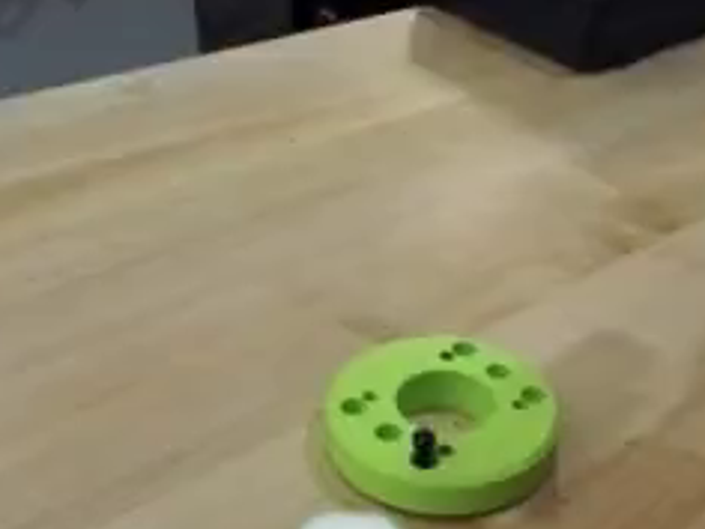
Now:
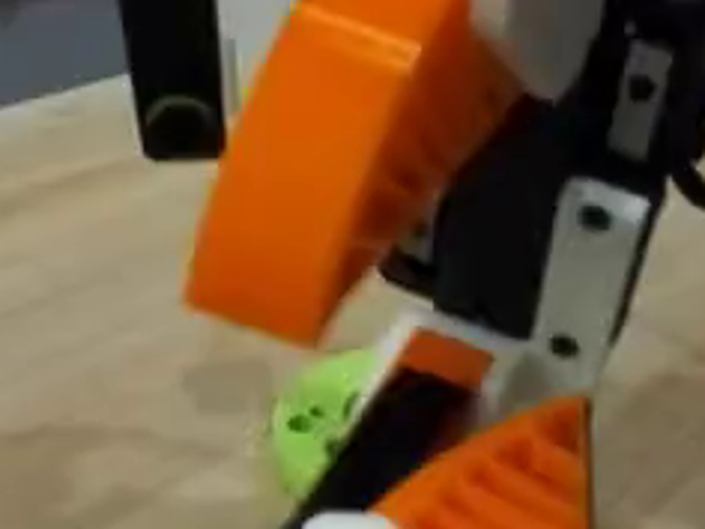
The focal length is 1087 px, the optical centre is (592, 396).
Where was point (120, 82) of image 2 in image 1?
[192, 64]
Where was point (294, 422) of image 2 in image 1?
[346, 405]
